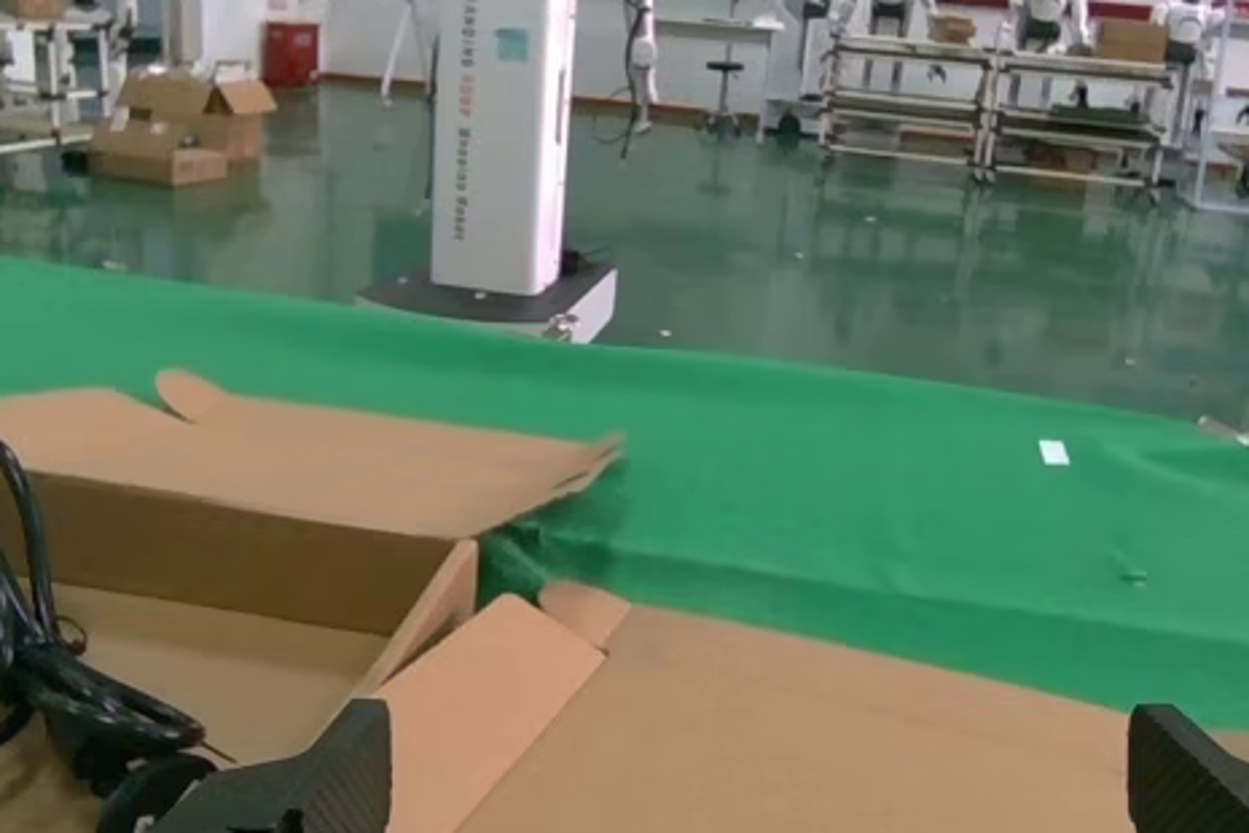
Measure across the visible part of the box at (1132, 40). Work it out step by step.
Physical size ~ 36.5 cm
Edge pixels: (1098, 36), (1167, 45)
Size in pixels = sqrt((1167 - 1098)**2 + (45 - 36)**2) = 70 px
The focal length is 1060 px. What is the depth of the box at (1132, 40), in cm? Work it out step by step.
Distance = focal length * physical size / size in pixels = 1060 * 36.5 / 70 = 552.7 cm
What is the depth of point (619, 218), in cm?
465.5
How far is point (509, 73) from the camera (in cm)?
252.1
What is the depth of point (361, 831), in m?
0.14
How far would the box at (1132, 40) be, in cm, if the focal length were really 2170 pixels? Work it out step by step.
Distance = focal length * physical size / size in pixels = 2170 * 36.5 / 70 = 1131.5 cm
